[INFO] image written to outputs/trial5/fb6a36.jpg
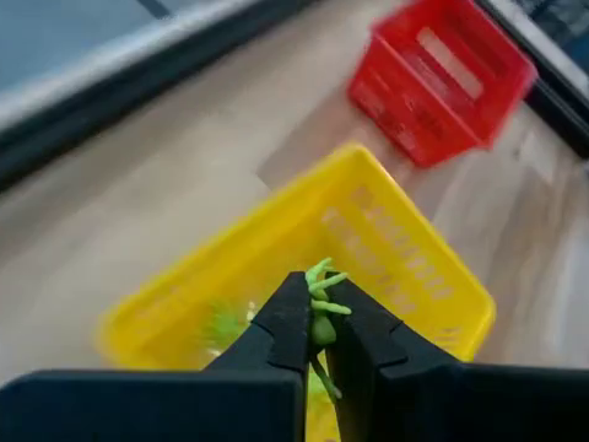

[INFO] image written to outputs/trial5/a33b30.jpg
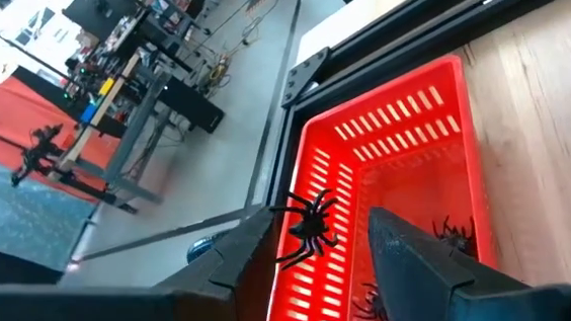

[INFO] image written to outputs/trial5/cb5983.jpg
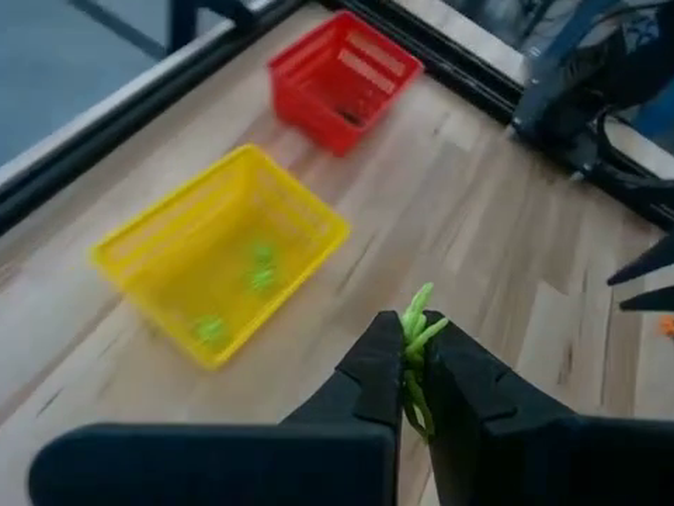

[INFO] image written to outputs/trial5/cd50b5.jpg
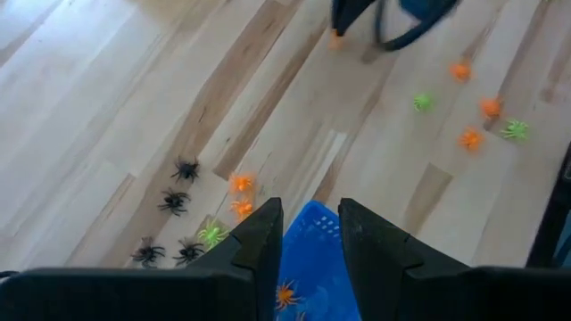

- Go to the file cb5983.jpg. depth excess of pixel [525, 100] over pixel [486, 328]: 6.1 in
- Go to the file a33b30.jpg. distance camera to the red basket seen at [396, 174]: 9.1 in
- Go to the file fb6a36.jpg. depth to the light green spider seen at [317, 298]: 3.5 in
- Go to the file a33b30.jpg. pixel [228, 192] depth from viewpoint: 88.3 in
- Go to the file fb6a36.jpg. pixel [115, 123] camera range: 8.3 in
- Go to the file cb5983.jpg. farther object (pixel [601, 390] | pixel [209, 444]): pixel [601, 390]
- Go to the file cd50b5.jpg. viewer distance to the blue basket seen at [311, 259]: 11.6 in
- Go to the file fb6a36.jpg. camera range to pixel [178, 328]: 7.1 in
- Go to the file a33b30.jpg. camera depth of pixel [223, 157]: 102.3 in
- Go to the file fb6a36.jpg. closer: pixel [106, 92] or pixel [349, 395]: pixel [349, 395]
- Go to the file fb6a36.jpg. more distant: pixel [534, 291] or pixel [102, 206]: pixel [534, 291]
